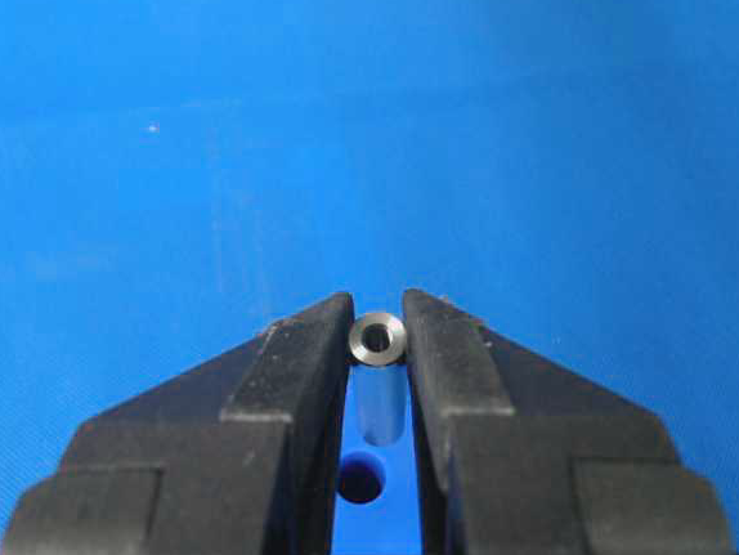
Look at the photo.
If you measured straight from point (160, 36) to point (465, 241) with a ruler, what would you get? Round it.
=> ~6 inches
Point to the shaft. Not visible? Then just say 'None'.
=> (377, 339)
